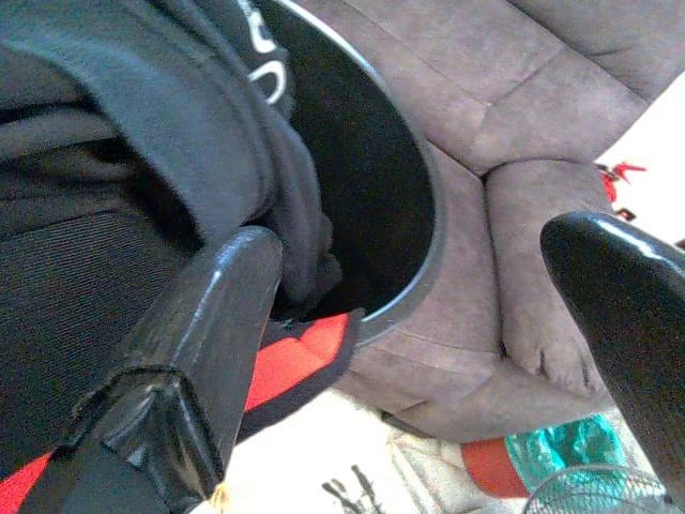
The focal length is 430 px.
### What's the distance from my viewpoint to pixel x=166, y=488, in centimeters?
~6.0 cm

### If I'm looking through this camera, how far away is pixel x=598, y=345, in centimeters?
~8.5 cm

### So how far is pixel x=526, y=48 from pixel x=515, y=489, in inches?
~36.0 in

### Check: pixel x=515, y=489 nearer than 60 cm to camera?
no

